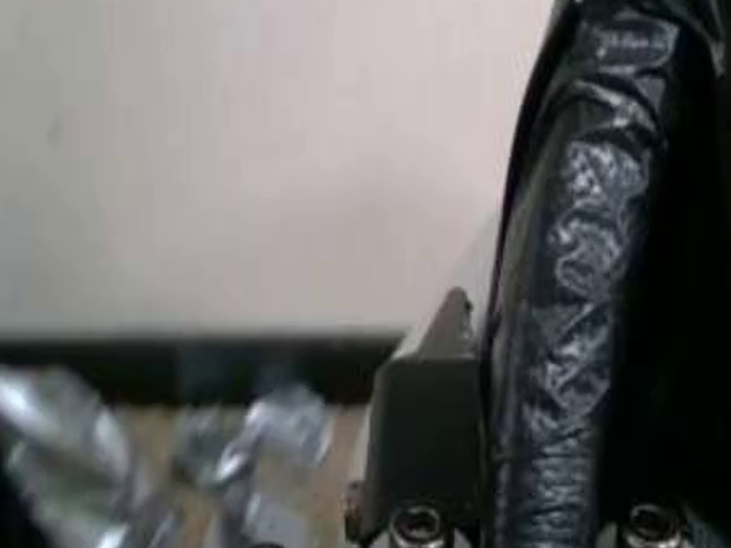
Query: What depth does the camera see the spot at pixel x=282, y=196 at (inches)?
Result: Approx. 19.7 inches.
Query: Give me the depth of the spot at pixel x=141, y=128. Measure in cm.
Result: Approx. 46.9 centimetres.
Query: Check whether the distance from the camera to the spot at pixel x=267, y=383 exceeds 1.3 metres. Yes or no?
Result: No.
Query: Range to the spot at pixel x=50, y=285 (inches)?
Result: Approx. 20.3 inches.
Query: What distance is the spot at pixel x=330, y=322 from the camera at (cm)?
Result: Approx. 55.5 centimetres.
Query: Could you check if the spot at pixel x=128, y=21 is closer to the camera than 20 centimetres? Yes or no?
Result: No.
